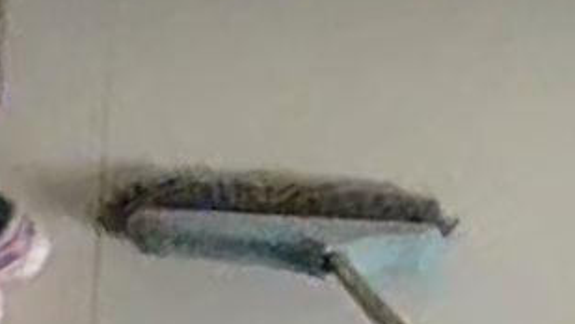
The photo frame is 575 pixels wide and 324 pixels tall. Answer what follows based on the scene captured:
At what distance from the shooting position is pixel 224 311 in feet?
3.813

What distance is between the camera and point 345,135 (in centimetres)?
123.4

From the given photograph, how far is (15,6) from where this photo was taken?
1.198 meters

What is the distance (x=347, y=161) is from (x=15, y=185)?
314mm

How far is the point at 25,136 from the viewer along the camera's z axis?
4.034 feet

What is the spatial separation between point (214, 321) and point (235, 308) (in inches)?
0.85

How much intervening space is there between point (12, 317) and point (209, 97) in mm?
277

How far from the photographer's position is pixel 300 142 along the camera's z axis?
123.6 cm

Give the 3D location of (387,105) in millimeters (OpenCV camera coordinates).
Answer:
(91, -52, 1218)

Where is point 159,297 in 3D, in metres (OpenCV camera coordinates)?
(-0.113, 0.120, 1.161)

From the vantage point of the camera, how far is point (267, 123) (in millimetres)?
1235

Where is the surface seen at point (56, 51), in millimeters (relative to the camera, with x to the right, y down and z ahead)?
(-213, -103, 1208)

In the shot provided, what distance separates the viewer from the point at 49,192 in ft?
4.076

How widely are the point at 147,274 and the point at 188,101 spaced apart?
17.5cm

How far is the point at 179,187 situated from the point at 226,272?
0.294 feet

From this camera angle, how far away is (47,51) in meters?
1.210

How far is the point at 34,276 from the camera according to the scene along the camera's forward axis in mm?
1142
